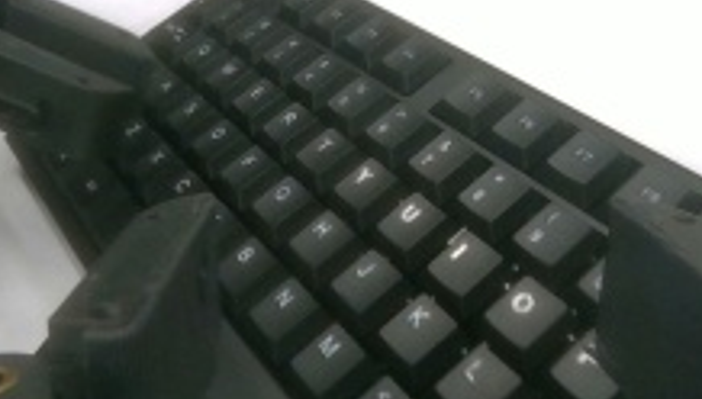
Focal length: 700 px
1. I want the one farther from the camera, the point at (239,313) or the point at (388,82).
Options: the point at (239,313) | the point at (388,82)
the point at (388,82)
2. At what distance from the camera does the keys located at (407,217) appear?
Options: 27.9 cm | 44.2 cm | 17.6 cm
17.6 cm
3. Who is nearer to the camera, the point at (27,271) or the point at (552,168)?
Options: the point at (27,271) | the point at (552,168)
the point at (552,168)
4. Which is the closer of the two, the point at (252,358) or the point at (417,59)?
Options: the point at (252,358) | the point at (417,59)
the point at (252,358)
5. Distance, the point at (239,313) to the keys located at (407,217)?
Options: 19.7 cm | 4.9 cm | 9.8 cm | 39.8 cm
4.9 cm
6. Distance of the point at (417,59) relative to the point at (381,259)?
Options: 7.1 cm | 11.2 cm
7.1 cm
